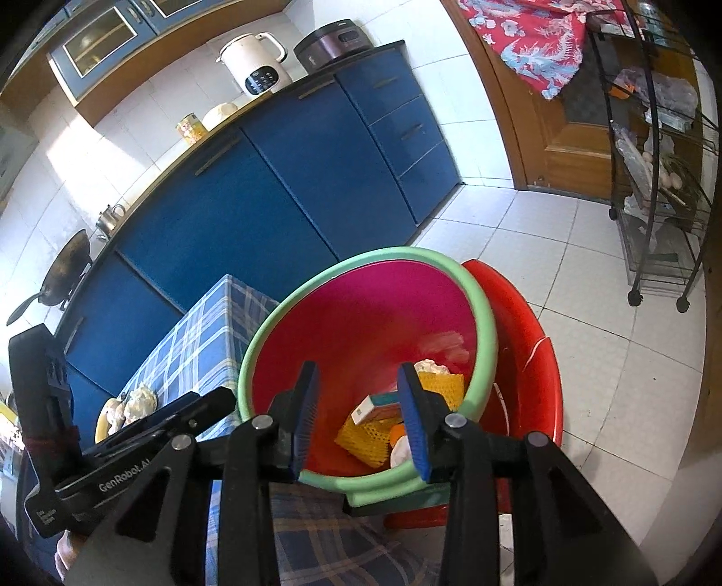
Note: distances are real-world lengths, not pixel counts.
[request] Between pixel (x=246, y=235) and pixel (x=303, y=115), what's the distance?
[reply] 40.6 centimetres.
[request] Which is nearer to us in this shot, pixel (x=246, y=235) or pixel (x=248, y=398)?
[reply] Pixel (x=248, y=398).
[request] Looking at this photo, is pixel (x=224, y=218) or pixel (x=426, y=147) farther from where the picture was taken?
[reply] Pixel (x=426, y=147).
